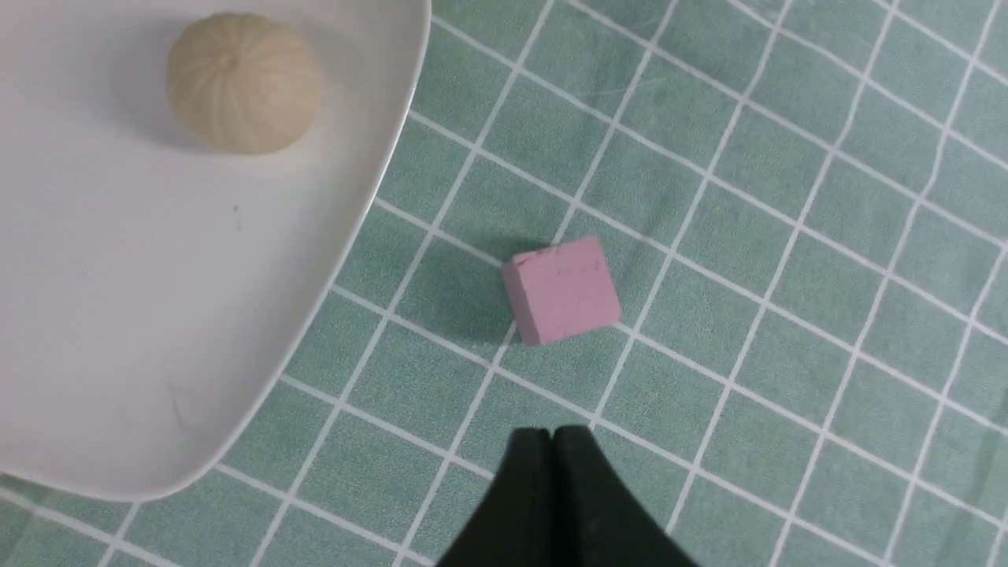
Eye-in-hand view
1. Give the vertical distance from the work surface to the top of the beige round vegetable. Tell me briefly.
It reaches 4.5 cm.
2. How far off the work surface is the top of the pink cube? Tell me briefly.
Its top is 3.6 cm up.
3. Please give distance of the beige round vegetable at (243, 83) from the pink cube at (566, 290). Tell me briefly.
Approximately 13.5 cm.
